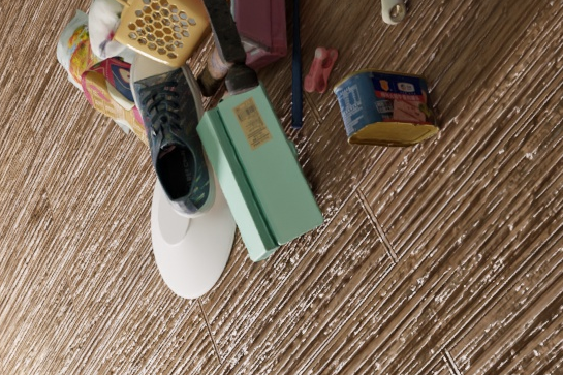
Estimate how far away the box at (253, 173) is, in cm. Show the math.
Opposite edges: (227, 95), (289, 241)
True size ≈ 18.9 cm
Size in the image = √((289 − 227)² + (241 − 95)²) = 159 px
Focal length ≈ 950 px
Distance from the camera = focal length × true size / size in the image = 950 × 18.9 / 159 = 112.9 cm
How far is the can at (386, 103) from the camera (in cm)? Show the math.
Opposite edges: (339, 107), (432, 107)
True size ≈ 9.1 cm
Size in the image = 432 − 339 = 93 px
Distance from the camera = focal length × true size / size in the image = 950 × 9.1 / 93 = 93.0 cm
